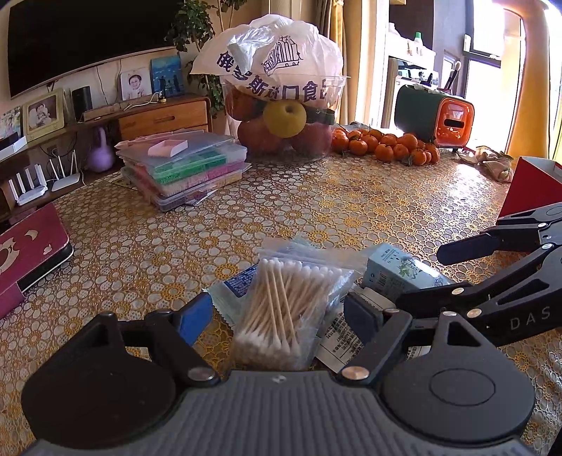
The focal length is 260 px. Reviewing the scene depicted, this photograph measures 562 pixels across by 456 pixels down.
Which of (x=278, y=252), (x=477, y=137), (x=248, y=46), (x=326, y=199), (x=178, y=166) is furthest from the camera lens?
(x=477, y=137)

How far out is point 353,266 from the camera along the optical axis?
0.18 meters

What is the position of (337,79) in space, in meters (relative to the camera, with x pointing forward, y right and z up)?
(0.357, 0.093, 0.244)

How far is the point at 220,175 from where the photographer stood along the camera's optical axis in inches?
13.29

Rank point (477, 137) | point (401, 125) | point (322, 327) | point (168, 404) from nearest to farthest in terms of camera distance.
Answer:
point (168, 404)
point (322, 327)
point (401, 125)
point (477, 137)

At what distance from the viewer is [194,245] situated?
0.816 ft

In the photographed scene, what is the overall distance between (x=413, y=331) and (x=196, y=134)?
15.64 inches

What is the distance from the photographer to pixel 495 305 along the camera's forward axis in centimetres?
8.4

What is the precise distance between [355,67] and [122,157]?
4.835 ft

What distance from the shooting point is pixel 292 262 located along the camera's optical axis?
0.597 feet

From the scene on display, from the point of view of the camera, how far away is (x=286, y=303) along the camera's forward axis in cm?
15.6

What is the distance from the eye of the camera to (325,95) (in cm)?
36.7

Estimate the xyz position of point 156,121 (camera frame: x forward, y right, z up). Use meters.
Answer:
(1.227, -0.661, 0.605)

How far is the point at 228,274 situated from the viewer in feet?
0.72

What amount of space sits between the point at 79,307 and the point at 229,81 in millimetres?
361

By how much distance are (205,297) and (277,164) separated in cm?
32.4

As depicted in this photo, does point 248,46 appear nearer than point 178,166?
Yes

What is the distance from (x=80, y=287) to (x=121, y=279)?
4.8 centimetres

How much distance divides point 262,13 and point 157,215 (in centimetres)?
163.0

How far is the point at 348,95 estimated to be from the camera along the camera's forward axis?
56.25 inches

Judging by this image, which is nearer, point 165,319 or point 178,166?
point 165,319

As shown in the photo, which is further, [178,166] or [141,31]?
[141,31]

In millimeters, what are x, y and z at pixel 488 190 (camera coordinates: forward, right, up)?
(382, 404, 82)
